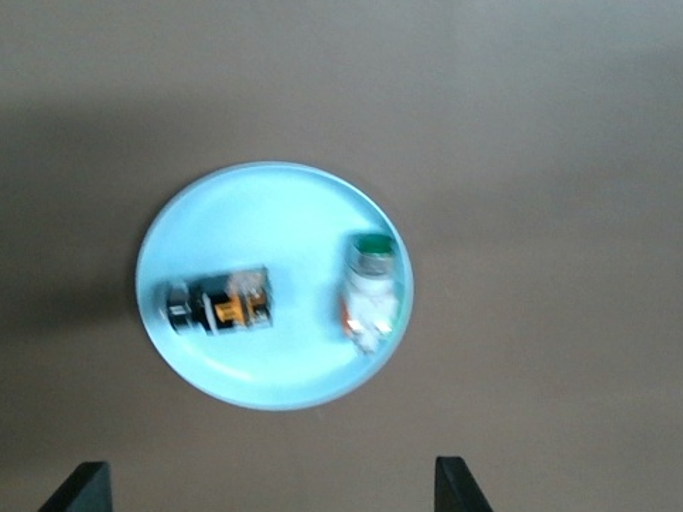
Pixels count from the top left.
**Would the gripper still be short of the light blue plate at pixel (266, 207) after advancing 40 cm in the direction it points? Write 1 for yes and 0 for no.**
0

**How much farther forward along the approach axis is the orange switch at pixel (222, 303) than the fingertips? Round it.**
roughly 20 cm

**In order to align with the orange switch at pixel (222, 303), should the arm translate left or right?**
left

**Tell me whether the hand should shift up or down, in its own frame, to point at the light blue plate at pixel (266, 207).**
up

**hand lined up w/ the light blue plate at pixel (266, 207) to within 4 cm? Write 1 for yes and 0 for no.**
0

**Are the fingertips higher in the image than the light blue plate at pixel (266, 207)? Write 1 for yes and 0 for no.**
0

